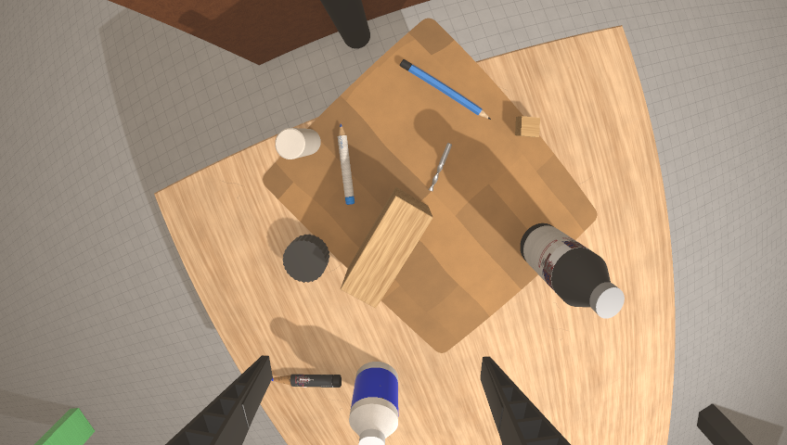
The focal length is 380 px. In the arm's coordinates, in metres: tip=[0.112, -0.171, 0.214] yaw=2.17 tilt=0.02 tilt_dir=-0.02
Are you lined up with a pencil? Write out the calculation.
Pencil: at (444, 88)
Going straight down, the gripper lands at: (386, 243)
Error right in the image: about 0.066 m
Error up in the image: about 0.167 m
Image right, in the arm's axes = (cos(yaw), sin(yaw)) = (cos(2.17), sin(2.17)) = (-0.564, 0.826)
Image up, in the arm's axes = (-sin(yaw), cos(yaw)) = (-0.826, -0.564)
Move = error right * image right + error up * image up = 0.066 * (-0.564, 0.826) + 0.167 * (-0.826, -0.564) = (-0.175, -0.040) m
Target = tip + move = (0.112, -0.171) + (-0.175, -0.040) = (-0.063, -0.211) m
Length of the move = sqrt((-0.175)^2 + (-0.040)^2) = 0.180 m
Lined up (within 0.02 m)? 0.180 >= 0.02, so no
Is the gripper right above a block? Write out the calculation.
Block: at (386, 247)
Going straight down, the gripper lands at: (386, 243)
Error right in the image: about 0.000 m
Error up in the image: about -0.005 m
Image right, in the arm's axes = (cos(yaw), sin(yaw)) = (cos(2.17), sin(2.17)) = (-0.564, 0.826)
Image up, in the arm's axes = (-sin(yaw), cos(yaw)) = (-0.826, -0.564)
Move = error right * image right + error up * image up = 0.000 * (-0.564, 0.826) + (-0.005) * (-0.826, -0.564) = (0.004, 0.003) m
Target = tip + move = (0.112, -0.171) + (0.004, 0.003) = (0.116, -0.168) m
Length of the move = sqrt(0.004^2 + 0.003^2) = 0.005 m
Lined up (within 0.02 m)? 0.005 < 0.02, so yes
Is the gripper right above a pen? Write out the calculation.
Pen: at (345, 167)
Going straight down, the gripper lands at: (386, 243)
Error right in the image: about -0.048 m
Error up in the image: about 0.075 m
Image right, in the arm's axes = (cos(yaw), sin(yaw)) = (cos(2.17), sin(2.17)) = (-0.564, 0.826)
Image up, in the arm's axes = (-sin(yaw), cos(yaw)) = (-0.826, -0.564)
Move = error right * image right + error up * image up = -0.048 * (-0.564, 0.826) + 0.075 * (-0.826, -0.564) = (-0.035, -0.082) m
Target = tip + move = (0.112, -0.171) + (-0.035, -0.082) = (0.077, -0.253) m
Length of the move = sqrt((-0.035)^2 + (-0.082)^2) = 0.089 m
Lined up (within 0.02 m)? 0.089 >= 0.02, so no
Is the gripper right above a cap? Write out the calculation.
Cap: at (306, 258)
Going straight down, the gripper lands at: (386, 243)
Error right in the image: about -0.097 m
Error up in the image: about -0.031 m
Image right, in the arm's axes = (cos(yaw), sin(yaw)) = (cos(2.17), sin(2.17)) = (-0.564, 0.826)
Image up, in the arm's axes = (-sin(yaw), cos(yaw)) = (-0.826, -0.564)
Move = error right * image right + error up * image up = -0.097 * (-0.564, 0.826) + (-0.031) * (-0.826, -0.564) = (0.080, -0.063) m
Target = tip + move = (0.112, -0.171) + (0.080, -0.063) = (0.192, -0.234) m
Length of the move = sqrt(0.080^2 + (-0.063)^2) = 0.102 m
Lined up (within 0.02 m)? 0.102 >= 0.02, so no
